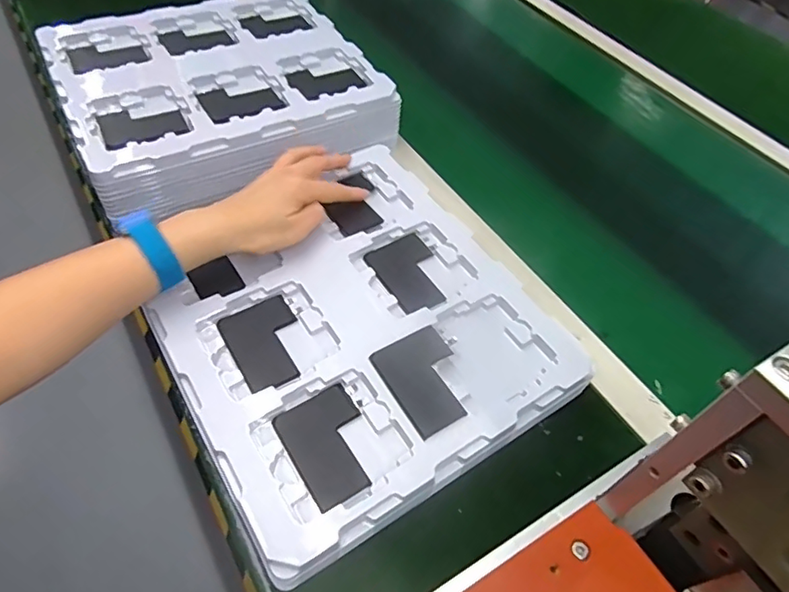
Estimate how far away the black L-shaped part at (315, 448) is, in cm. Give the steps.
Edge pixels: (304, 401), (356, 494)
Physical span ≈ 7.4 cm
Span in pixels = √((356 - 304)² + (494 - 401)²) = 107 px
Focal length ≈ 530 px
Depth = focal length × physical span / span in pixels = 530 × 7.4 / 107 = 36.7 cm
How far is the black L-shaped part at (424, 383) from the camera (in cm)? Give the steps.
Edge pixels: (400, 339), (452, 423)
Physical span ≈ 7.4 cm
Span in pixels = √((452 - 400)² + (423 - 339)²) = 99 px
Depth = focal length × physical span / span in pixels = 530 × 7.4 / 99 = 39.6 cm
